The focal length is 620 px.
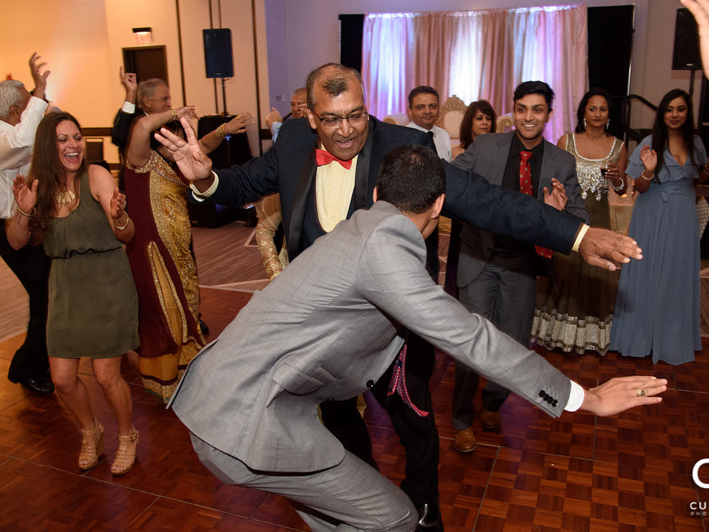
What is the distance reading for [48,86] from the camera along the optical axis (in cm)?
1117

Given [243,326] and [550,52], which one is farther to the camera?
[550,52]

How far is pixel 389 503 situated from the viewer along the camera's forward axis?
1.64 meters

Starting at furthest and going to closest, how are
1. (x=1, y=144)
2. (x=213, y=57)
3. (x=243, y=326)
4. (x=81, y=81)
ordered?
(x=81, y=81)
(x=213, y=57)
(x=1, y=144)
(x=243, y=326)

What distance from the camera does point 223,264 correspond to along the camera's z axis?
6295 mm

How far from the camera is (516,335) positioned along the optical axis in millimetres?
2891

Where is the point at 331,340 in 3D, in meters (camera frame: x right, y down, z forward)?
(-0.05, 0.17, 1.45)

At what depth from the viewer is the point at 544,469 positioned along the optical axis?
273 cm

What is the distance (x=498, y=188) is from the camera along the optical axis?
2088 mm

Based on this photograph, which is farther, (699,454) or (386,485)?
(699,454)

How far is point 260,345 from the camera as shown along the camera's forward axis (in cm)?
145

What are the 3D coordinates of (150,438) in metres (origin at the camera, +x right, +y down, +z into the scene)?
(-1.02, 0.86, 3.10)

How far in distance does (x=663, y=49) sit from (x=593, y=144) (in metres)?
5.79

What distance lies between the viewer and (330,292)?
140 cm

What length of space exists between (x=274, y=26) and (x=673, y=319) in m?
7.73

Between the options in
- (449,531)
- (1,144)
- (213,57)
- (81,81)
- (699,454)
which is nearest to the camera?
(449,531)

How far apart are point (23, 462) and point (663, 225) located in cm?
369

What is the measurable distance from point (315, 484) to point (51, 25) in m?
11.9

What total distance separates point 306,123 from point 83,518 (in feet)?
5.93

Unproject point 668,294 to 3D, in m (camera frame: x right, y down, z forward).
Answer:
(1.92, 0.17, 3.73)

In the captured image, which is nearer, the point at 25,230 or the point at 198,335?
the point at 25,230

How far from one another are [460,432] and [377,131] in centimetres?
151

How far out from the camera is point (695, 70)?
7.51 metres
